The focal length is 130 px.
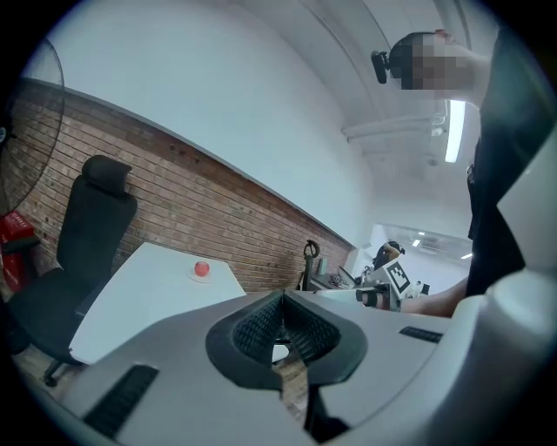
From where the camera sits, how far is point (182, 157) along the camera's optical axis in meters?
0.712

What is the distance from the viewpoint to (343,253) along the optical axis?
249.5 centimetres

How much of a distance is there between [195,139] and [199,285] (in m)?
0.824

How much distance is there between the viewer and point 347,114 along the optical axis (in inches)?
60.70

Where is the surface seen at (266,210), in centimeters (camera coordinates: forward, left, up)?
(120.8, 12.8, 12.5)

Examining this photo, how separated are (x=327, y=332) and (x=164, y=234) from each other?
3.423ft

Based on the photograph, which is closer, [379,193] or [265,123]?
[265,123]

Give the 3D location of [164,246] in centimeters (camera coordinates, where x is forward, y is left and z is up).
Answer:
(72.6, 79.2, -15.3)

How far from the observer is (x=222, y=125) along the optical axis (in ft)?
2.332

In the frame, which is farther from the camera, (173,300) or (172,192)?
(172,192)

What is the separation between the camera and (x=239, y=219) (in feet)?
3.467

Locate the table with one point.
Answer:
(130, 300)

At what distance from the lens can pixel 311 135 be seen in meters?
1.221

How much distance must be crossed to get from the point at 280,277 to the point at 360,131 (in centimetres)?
226.7

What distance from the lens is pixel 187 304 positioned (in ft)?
1.281

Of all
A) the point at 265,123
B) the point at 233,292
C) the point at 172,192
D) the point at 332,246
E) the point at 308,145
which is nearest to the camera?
the point at 233,292

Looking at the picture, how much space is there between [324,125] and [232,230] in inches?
62.04

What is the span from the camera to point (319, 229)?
5.911 ft
